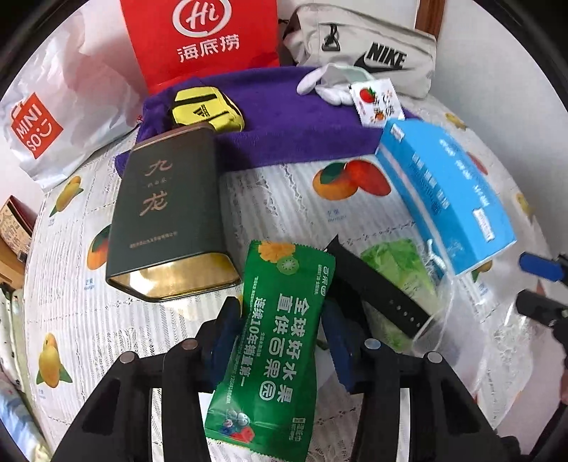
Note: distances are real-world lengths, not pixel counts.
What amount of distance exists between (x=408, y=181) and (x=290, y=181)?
113 mm

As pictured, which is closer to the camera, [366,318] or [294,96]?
[366,318]

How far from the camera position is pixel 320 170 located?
20.4 centimetres

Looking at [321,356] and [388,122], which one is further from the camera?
[388,122]

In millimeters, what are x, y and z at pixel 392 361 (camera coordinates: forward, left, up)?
(63, -41, -41)

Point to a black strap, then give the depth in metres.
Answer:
(373, 284), 0.127 metres

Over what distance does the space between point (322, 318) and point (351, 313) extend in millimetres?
39

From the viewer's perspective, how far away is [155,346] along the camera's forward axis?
132 millimetres

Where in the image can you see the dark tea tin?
(167, 213)

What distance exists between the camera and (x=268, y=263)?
123mm

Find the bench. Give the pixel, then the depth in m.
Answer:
(277,199), 0.188 m

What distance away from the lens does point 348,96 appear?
24.2cm

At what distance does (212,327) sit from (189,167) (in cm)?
9.6

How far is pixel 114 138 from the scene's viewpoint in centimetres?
23.7

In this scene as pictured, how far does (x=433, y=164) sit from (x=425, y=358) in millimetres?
153

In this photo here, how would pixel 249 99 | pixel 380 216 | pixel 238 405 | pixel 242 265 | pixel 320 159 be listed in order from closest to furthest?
pixel 238 405 → pixel 242 265 → pixel 380 216 → pixel 320 159 → pixel 249 99

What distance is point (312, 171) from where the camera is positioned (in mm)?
203

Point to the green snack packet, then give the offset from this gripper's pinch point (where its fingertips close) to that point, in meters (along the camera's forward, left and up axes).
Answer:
[277,341], offset (-0.027, 0.001, -0.013)

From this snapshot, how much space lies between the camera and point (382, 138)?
186 mm

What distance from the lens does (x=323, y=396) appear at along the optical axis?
4.66 inches

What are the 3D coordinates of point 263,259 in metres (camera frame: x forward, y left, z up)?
(0.125, 0.009, -0.007)
